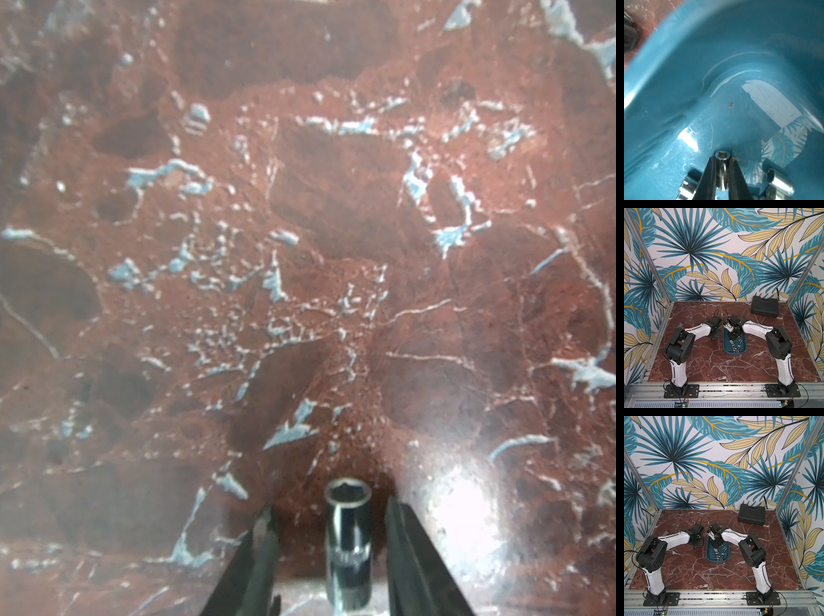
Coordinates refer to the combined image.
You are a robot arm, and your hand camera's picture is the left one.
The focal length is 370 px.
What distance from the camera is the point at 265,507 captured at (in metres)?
0.095

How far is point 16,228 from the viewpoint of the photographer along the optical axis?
96mm

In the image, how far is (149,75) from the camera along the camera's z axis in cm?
9.2

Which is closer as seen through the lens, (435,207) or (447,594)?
(447,594)

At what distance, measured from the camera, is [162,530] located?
0.100 metres

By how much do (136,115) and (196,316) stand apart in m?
0.048

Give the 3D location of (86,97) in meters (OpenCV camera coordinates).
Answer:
(-0.053, -0.047, 0.093)

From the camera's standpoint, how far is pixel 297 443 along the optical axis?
96 millimetres

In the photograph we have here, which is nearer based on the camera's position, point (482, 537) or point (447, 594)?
point (447, 594)

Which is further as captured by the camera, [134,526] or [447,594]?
[134,526]

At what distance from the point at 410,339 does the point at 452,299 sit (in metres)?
0.014

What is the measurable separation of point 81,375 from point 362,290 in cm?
7.4

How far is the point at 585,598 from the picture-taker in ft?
0.312

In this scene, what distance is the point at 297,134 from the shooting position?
0.091 metres

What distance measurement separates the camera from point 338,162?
91 millimetres

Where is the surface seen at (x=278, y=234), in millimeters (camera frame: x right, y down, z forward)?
(-7, -17, 93)

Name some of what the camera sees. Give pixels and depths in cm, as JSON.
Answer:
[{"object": "socket", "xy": [346, 541], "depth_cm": 8.6}]

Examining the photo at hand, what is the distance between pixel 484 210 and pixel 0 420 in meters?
0.133
